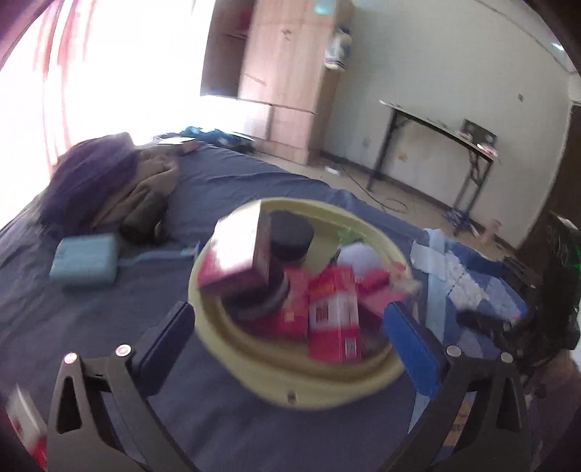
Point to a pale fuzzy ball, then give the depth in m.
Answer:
(358, 256), 0.257 m

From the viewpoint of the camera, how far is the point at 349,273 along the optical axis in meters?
0.20

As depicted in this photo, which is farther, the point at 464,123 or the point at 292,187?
the point at 464,123

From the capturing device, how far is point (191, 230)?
316 mm

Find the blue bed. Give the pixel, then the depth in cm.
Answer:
(108, 327), 17.3 cm

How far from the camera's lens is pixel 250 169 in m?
0.48

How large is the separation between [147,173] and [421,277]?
510mm

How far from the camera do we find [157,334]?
0.07 m

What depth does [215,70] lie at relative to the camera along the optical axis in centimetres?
151.6

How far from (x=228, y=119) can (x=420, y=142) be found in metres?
1.73

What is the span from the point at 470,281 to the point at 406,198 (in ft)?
5.16

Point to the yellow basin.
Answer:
(327, 392)

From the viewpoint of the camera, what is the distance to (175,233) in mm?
305

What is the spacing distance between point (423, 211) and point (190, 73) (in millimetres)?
2306

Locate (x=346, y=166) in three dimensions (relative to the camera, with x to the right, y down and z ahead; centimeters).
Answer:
(52.9, -67.3, 194.1)

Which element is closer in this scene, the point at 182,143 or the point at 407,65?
the point at 182,143

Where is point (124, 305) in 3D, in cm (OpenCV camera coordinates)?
(-19.3, 7.7, 19.9)

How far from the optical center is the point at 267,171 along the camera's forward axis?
0.49 metres

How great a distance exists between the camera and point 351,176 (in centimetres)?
177.9

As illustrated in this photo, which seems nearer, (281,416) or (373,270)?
(281,416)

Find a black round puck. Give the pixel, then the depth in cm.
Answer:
(291, 236), 25.7 cm
